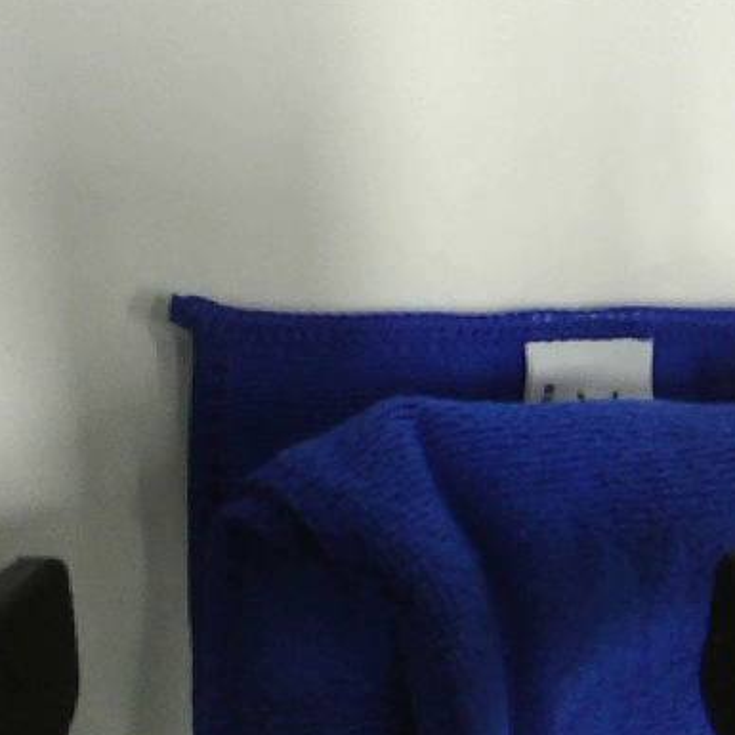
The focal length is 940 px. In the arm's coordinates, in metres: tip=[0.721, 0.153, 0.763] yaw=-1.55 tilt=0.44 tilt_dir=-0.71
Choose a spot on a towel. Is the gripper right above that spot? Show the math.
Towel: at (550, 588)
Spot straight below the gripper: (381, 615)
Gap right in the picture ≈ 0.023 m
Gap up in the picture ≈ 0.003 m
Picture right, in the arm's axes = (cos(yaw), sin(yaw)) = (cos(-1.55), sin(-1.55)) = (0.021, -1.000)
Picture up, in the arm's axes = (-sin(yaw), cos(yaw)) = (1.000, 0.021)
Move = gap right × picture right + gap up × picture up = 0.023 × (0.021, -1.000) + 0.003 × (1.000, 0.021) = (0.003, -0.023) m
New position = tip + move = (0.721, 0.153) + (0.003, -0.023) = (0.724, 0.130) m
Distance to move = √(0.003² + (-0.023)²) = 0.023 m
Lined up (within 0.02 m)? 0.023 ≥ 0.02, so no
